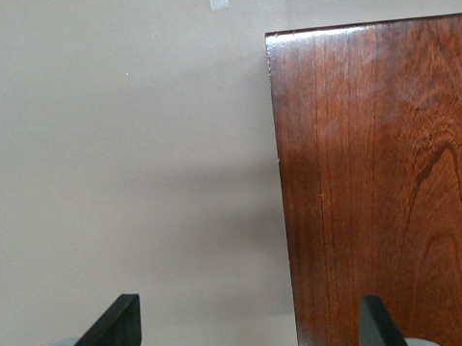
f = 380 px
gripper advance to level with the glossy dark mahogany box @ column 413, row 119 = 7 inches.
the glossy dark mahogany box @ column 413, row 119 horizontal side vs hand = Right.
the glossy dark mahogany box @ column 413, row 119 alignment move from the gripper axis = 5 inches right and 3 inches up.
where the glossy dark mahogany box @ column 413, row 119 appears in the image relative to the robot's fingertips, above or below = Above.
